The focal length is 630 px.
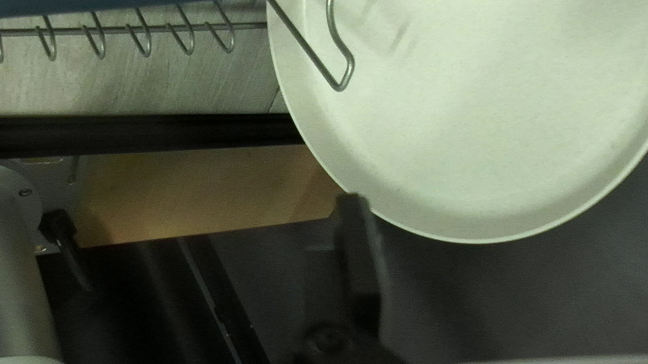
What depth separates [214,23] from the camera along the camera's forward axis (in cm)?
43.0

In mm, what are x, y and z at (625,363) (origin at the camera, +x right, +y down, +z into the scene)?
(39, 24, 85)

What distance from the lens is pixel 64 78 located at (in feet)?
1.37

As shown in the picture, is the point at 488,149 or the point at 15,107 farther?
the point at 15,107

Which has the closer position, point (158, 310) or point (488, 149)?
point (488, 149)

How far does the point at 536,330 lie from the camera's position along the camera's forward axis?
571 mm

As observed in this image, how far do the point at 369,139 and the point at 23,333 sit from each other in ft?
0.81

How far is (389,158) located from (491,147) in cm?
7.6

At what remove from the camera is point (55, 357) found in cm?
36.3

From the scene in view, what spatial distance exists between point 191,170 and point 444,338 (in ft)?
1.00

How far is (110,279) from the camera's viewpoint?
2.838ft

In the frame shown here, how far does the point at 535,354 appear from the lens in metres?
0.57

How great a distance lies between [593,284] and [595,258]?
0.02m

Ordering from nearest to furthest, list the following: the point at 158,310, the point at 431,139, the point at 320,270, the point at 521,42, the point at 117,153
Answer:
the point at 320,270, the point at 521,42, the point at 431,139, the point at 117,153, the point at 158,310

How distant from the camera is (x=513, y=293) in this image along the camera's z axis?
586 millimetres

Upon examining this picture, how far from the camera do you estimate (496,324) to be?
1.970ft

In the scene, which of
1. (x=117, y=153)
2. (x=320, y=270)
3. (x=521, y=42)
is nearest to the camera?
(x=320, y=270)

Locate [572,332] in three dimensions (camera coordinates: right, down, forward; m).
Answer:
(0.209, 0.128, 0.546)

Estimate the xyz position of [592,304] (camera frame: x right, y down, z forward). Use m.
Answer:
(0.219, 0.101, 0.533)

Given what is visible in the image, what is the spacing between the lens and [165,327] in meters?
0.85

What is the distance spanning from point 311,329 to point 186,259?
858 millimetres

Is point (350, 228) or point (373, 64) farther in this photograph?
point (373, 64)

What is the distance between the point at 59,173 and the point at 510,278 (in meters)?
0.40
